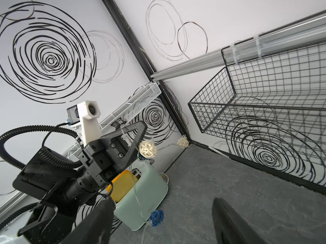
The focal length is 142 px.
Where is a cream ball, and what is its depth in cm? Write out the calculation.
Location: (148, 149)
Opposite edges: (141, 141), (153, 157)
Span in pixels = √((153 − 141)² + (157 − 141)²) = 20 px
Actual span ≈ 3.2 cm
Depth = focal length × actual span / span in pixels = 142 × 3.2 / 20 = 22.7 cm
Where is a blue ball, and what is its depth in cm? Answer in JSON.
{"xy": [156, 216], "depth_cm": 57.6}
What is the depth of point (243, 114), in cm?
49.2
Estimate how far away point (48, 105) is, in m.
0.542
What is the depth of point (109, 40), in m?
0.617
